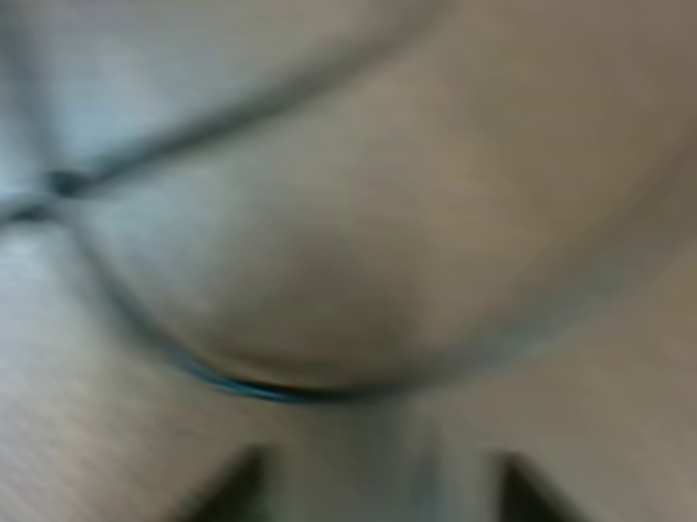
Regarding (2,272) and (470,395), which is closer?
(2,272)

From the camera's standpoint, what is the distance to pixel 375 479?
145mm

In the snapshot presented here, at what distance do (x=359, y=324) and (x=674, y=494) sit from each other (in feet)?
0.38

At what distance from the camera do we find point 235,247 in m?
0.14

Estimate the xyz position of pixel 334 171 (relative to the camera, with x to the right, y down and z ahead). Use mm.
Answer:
(-3, -22, 144)

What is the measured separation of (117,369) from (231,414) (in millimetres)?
27

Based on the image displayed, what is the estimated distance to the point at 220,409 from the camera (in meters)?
0.14

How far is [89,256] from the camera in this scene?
12.7cm

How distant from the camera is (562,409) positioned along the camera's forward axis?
162 mm

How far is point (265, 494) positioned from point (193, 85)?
3.66 inches

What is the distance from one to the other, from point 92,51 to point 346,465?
0.11 metres

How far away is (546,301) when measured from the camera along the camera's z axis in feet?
0.53

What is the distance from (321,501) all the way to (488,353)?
57mm

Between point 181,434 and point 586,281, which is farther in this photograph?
point 586,281

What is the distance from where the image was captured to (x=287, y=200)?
14.0cm

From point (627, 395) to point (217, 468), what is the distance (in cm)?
11.9

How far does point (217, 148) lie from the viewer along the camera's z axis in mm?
135

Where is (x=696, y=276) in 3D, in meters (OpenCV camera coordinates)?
(0.110, 0.005, 0.177)

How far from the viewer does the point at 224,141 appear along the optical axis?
136 mm

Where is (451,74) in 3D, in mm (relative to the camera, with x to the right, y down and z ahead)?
(27, -49, 153)

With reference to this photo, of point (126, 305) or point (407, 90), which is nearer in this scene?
point (126, 305)
